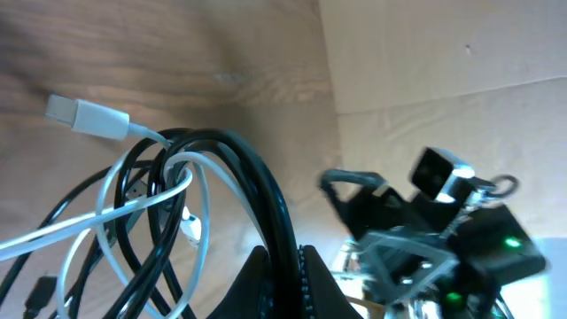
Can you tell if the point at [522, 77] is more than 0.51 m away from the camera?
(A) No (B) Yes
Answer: (B) Yes
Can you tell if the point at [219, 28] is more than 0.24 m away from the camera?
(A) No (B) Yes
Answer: (B) Yes
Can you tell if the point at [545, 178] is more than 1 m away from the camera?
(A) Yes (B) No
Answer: (B) No
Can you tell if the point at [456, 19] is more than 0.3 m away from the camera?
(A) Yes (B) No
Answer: (A) Yes
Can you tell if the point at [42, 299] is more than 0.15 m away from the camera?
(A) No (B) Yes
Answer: (B) Yes
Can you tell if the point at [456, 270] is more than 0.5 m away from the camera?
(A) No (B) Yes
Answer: (A) No
